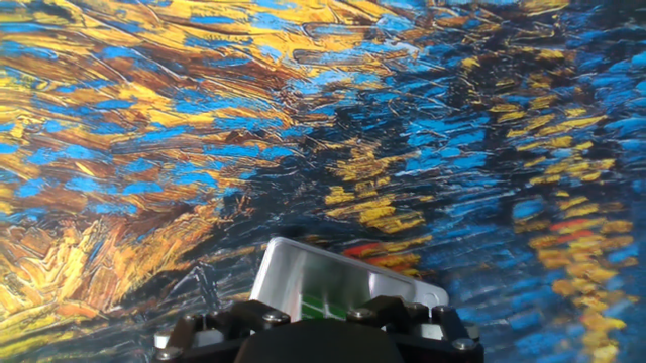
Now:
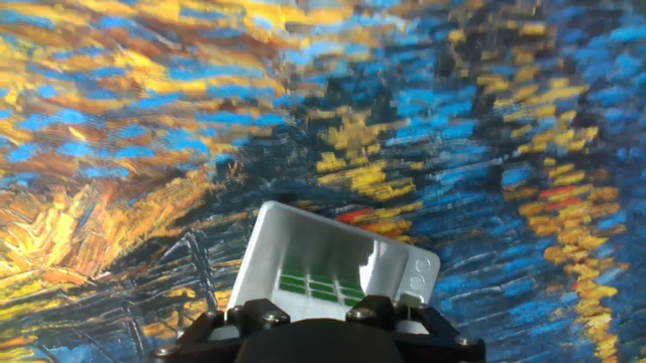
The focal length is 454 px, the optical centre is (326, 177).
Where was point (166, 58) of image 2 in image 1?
[171, 90]
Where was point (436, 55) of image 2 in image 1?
[448, 84]
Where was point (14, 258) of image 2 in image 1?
[27, 293]
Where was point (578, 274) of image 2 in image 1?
[587, 307]
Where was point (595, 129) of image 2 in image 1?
[611, 160]
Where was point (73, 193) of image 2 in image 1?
[82, 227]
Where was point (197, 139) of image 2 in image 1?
[204, 173]
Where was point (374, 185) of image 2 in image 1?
[384, 218]
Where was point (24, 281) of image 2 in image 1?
[38, 315]
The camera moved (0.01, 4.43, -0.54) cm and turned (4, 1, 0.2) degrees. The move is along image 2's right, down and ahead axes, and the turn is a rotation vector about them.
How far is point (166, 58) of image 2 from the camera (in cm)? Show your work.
Same point in image 1: (171, 90)
Lens distortion: small
Corrected for the turn = (171, 90) rotated by (-4, -1, -0.2) degrees = (164, 123)
Parallax in y = 123 − 58 = 65 px
Pixels from centre = 123 − 177 = -54 px
Depth = (focal length × move down − pixels from centre × move ahead) ÷ parallax = (454 × 4.43 − (-54) × (-0.54)) ÷ 65 = (2011.22 − 29.16) ÷ 65 = 1982.06 ÷ 65 = 30.5 cm
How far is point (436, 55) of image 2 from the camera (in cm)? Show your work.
Same point in image 1: (448, 84)
Lens distortion: small
Corrected for the turn = (448, 84) rotated by (-4, -1, -0.2) degrees = (438, 117)
Parallax in y = 117 − 55 = 62 px
Pixels from centre = 117 − 177 = -60 px
Depth = (focal length × move down − pixels from centre × move ahead) ÷ parallax = (454 × 4.43 − (-60) × (-0.54)) ÷ 62 = (2011.22 − 32.4) ÷ 62 = 1978.82 ÷ 62 = 31.9 cm
